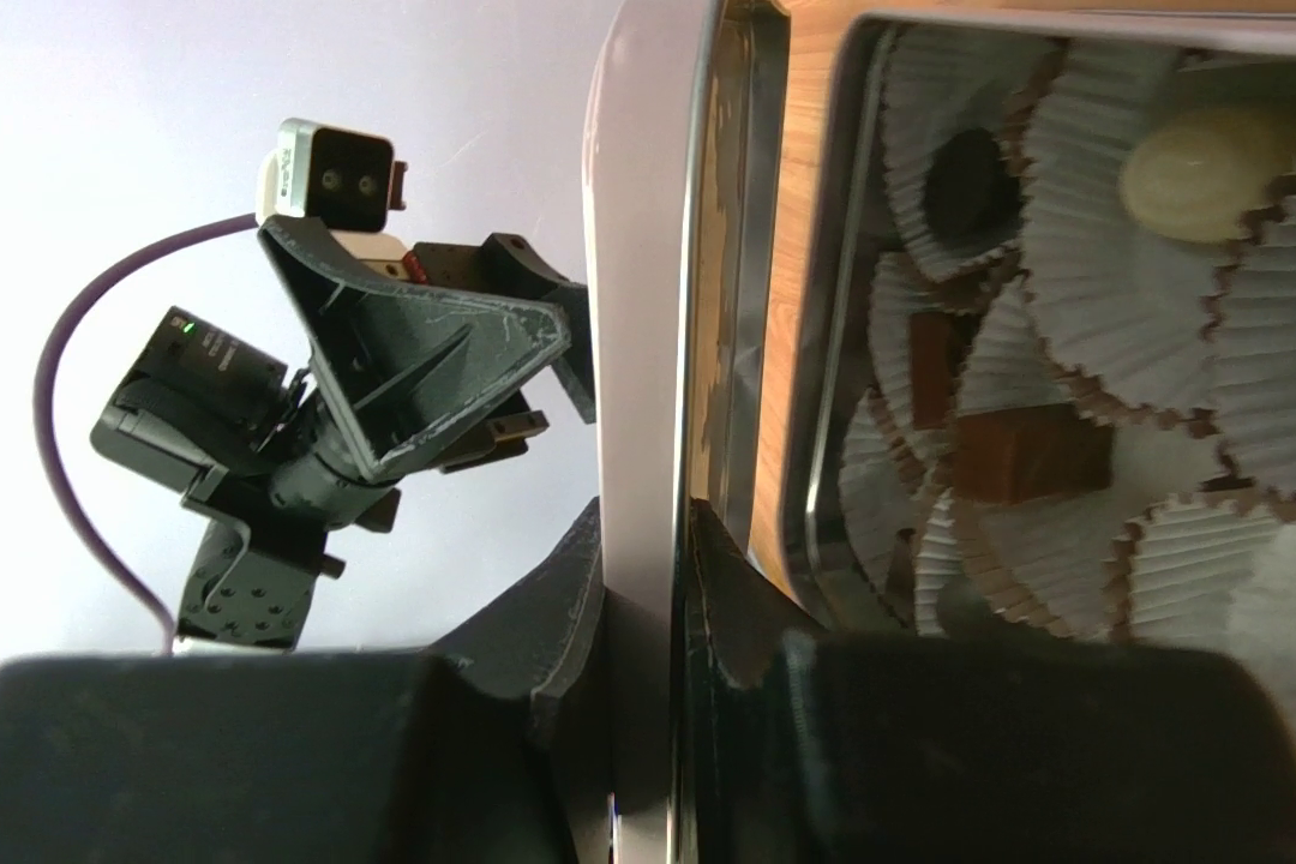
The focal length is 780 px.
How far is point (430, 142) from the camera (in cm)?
63.4
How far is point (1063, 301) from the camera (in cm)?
18.7
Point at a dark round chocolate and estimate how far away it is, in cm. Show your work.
Location: (969, 184)
Edge pixels: (943, 145), (986, 232)
Size in pixels = sqrt((986 - 943)^2 + (232 - 145)^2) = 97 px
Real size ≈ 2.8 cm
Distance from the camera = focal length * real size / size in pixels = 780 * 2.8 / 97 = 22.5 cm
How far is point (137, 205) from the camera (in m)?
0.620
